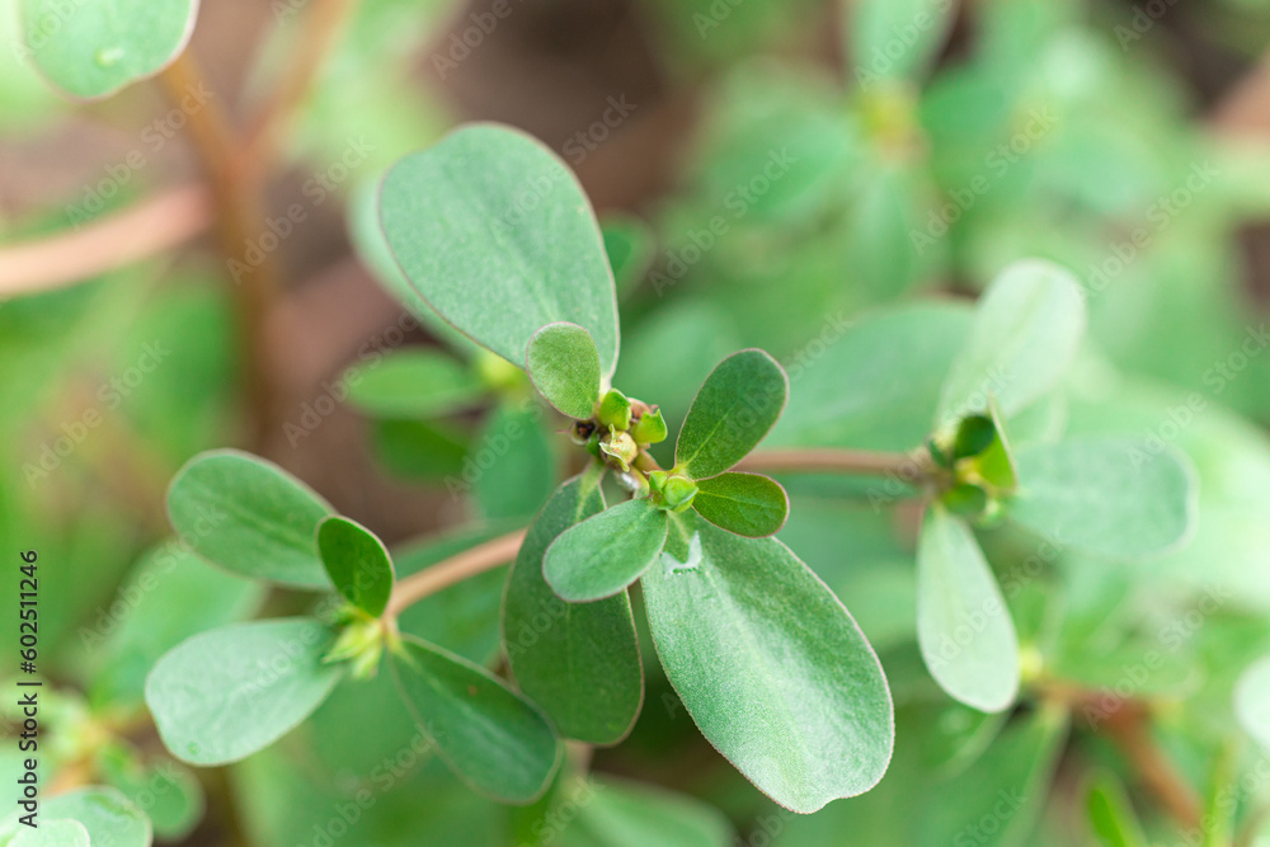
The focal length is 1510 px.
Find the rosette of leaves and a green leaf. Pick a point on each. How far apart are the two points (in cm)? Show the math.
Rosette of leaves: at (669, 521), depth ≈ 10.7 cm
Green leaf: at (768, 666), depth ≈ 10.4 cm
Offset in the image plane ≈ 1.2 cm
Depth offset = 10.7 − 10.4 = 0.3 cm
Distance = √(offset in the image plane² + depth offset²) = √(1.2² + 0.3²) = 1.2 cm
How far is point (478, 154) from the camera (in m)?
0.111
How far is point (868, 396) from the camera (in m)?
0.133
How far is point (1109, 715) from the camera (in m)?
0.154
